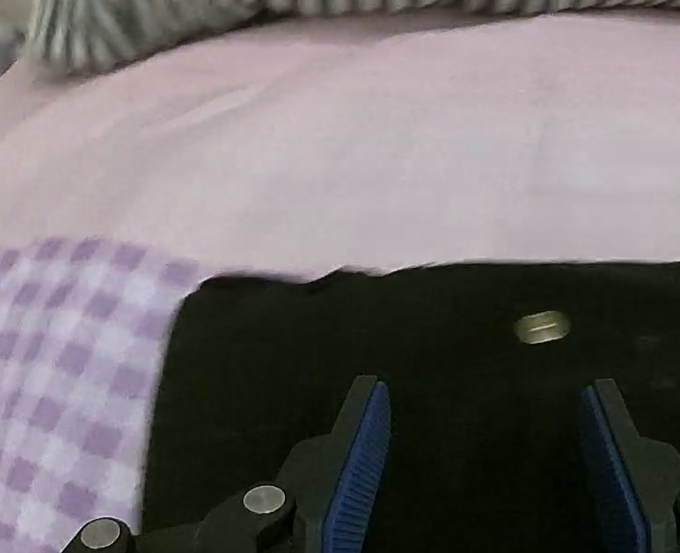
**What depth would a depth sensor at the camera report for the surface at <571, 252>, in inches?**
8.0 inches.

**Depth of the surface at <444, 13> from the viewer, in inches?**
12.4 inches.

**How far does the camera sit from the surface at <444, 366>, in inches?**
5.8 inches.

**What's the as-the-crow-flies distance from the surface at <571, 252> to the surface at <444, 366>, in inches?**
3.6 inches.

**Report the depth value at the surface at <106, 396>. Give it in inches.**
7.9 inches.

**The surface at <509, 360> — depth, in inches?**
5.7 inches.

**Tell me how far into the scene the surface at <546, 105> sits, measured from the camera. Give it in inches.**
10.1 inches.

**Camera-to-surface at <496, 110> range, in inches?**
10.2 inches.

